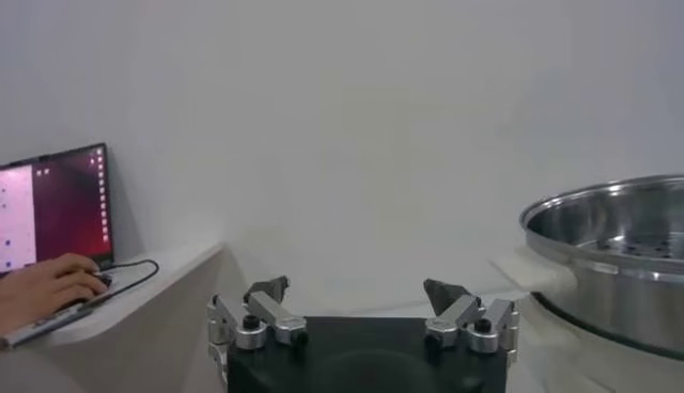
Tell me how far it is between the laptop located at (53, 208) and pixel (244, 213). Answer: 15.9 inches
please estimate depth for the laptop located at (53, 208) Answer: 28.8 inches
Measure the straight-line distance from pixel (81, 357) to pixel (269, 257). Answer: 21.4 inches
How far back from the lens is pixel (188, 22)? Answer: 27.2 inches
